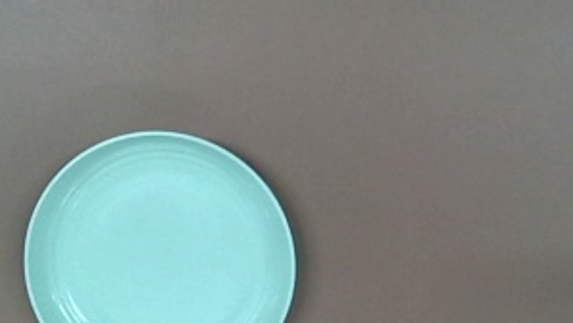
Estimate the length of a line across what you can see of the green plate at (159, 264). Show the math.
Real span: about 20.2 cm
Opposite edges: (23, 264), (297, 264)
Apparent span = 297 - 23 = 274 px
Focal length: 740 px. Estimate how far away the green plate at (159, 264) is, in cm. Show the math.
Depth = focal length * real span / apparent span = 740 * 20.2 / 274 = 54.6 cm
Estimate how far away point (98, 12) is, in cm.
54.1
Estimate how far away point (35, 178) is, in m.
0.560
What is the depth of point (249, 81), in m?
0.545
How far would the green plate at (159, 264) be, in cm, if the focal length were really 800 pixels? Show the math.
Depth = focal length * real span / apparent span = 800 * 20.2 / 274 = 59.0 cm
